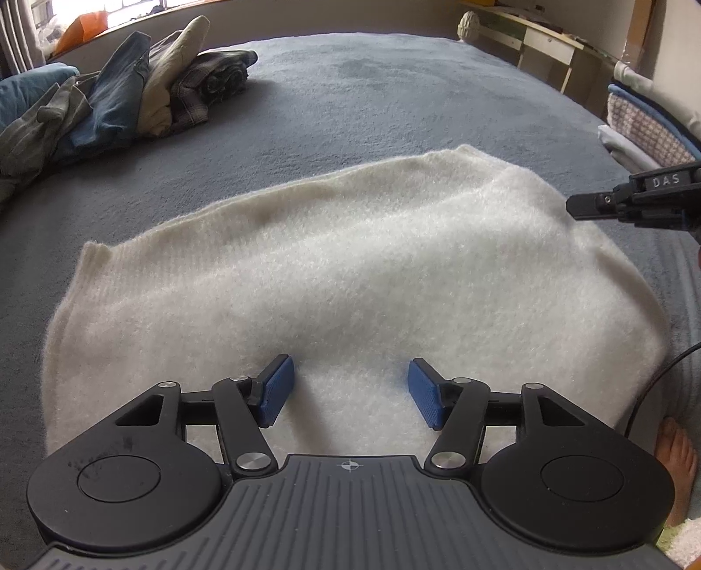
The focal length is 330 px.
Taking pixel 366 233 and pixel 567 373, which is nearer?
pixel 567 373

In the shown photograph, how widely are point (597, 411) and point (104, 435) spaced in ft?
0.77

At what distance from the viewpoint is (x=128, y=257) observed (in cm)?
20.1

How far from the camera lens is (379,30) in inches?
52.09

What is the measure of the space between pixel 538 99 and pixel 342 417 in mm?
756

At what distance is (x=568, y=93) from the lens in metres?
1.07

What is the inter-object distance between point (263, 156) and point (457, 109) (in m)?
0.31

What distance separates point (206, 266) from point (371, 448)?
0.495 feet

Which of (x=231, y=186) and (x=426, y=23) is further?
(x=426, y=23)

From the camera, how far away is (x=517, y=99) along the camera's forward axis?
52.0 centimetres

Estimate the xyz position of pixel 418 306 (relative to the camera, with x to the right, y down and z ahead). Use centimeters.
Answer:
(3.8, 1.2, 18.3)

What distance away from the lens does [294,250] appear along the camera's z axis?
0.21 meters

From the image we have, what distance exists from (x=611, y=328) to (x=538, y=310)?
0.07 meters

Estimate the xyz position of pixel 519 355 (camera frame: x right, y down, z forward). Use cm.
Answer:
(9.6, 4.0, 16.7)

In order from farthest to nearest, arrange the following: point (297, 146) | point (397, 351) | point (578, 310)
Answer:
point (297, 146)
point (578, 310)
point (397, 351)

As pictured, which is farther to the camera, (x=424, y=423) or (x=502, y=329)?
(x=502, y=329)

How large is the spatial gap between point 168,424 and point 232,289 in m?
0.12

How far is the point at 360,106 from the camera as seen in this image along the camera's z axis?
411 mm

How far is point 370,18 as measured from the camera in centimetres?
126.2

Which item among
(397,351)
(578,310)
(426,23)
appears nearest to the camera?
(397,351)

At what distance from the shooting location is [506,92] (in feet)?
1.77

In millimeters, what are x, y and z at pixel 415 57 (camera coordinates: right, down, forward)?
(150, -528, 623)

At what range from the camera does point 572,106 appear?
619 millimetres
